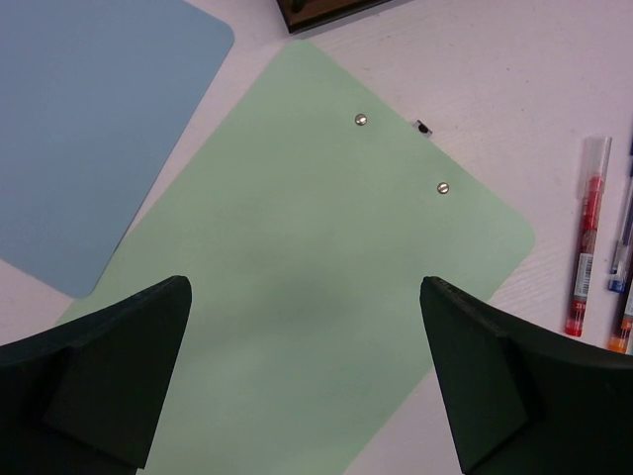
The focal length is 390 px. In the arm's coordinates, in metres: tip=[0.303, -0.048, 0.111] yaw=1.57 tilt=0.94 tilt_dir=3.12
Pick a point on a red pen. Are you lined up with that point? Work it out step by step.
Red pen: at (596, 148)
Where the gripper would land if lowered vertically: (306, 276)
Error right in the picture ≈ 0.210 m
Error up in the picture ≈ 0.090 m
Picture right, in the arm's axes = (cos(yaw), sin(yaw)) = (cos(1.57), sin(1.57)) = (0.001, 1.000)
Picture up, in the arm's axes = (-sin(yaw), cos(yaw)) = (-1.000, 0.001)
Move = error right × picture right + error up × picture up = 0.210 × (0.001, 1.000) + 0.090 × (-1.000, 0.001) = (-0.090, 0.210) m
Target = tip + move = (0.303, -0.048) + (-0.090, 0.210) = (0.213, 0.162) m
Length of the move = √((-0.090)² + 0.210²) = 0.228 m
Lined up (within 0.02 m)? 0.228 ≥ 0.02, so no
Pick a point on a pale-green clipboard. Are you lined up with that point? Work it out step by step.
Pale-green clipboard: at (307, 223)
Where the gripper would land if lowered vertically: (306, 276)
Error right in the picture ≈ 0.001 m
Error up in the picture ≈ 0.037 m
Picture right, in the arm's axes = (cos(yaw), sin(yaw)) = (cos(1.57), sin(1.57)) = (0.001, 1.000)
Picture up, in the arm's axes = (-sin(yaw), cos(yaw)) = (-1.000, 0.001)
Move = error right × picture right + error up × picture up = 0.001 × (0.001, 1.000) + 0.037 × (-1.000, 0.001) = (-0.037, 0.001) m
Target = tip + move = (0.303, -0.048) + (-0.037, 0.001) = (0.266, -0.047) m
Length of the move = √((-0.037)² + 0.001²) = 0.037 m
Lined up (within 0.02 m)? 0.037 ≥ 0.02, so no
